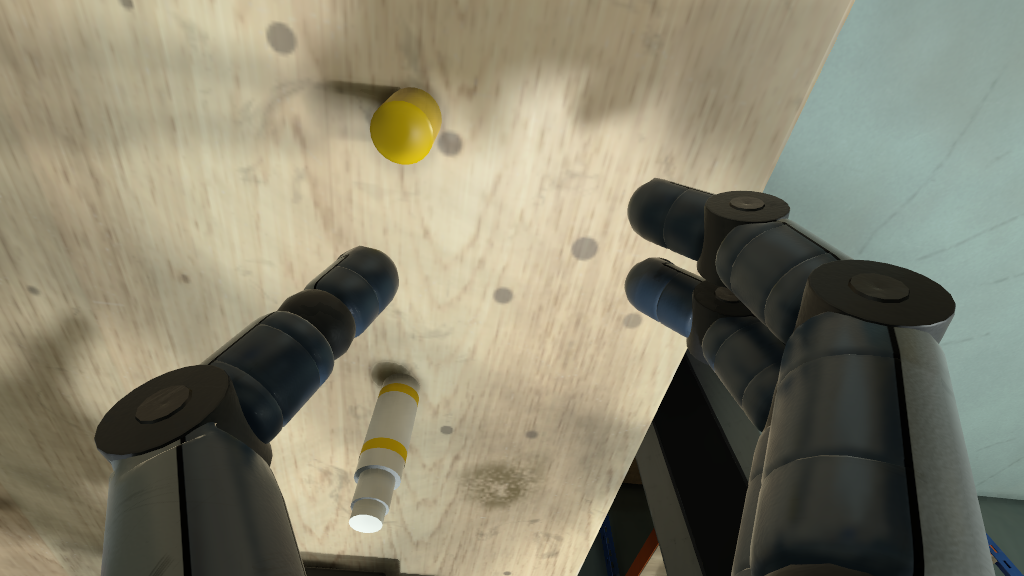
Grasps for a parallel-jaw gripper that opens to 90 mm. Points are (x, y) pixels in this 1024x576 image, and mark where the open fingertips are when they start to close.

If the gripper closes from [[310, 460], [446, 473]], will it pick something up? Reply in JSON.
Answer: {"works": true}

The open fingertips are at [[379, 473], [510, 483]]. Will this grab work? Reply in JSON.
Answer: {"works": false, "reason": "finger_hits_object"}

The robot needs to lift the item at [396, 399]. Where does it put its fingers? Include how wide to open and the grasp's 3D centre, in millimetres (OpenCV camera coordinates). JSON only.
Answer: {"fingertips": [[336, 457], [423, 473]], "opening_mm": 46, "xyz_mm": [-70, 95, 246]}

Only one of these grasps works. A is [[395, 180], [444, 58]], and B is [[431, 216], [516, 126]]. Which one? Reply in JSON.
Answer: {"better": "A", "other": "misses"}

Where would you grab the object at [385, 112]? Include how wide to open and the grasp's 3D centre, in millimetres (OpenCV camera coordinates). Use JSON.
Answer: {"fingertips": [[364, 81], [454, 154]], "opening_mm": 47, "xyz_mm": [-44, -74, 201]}

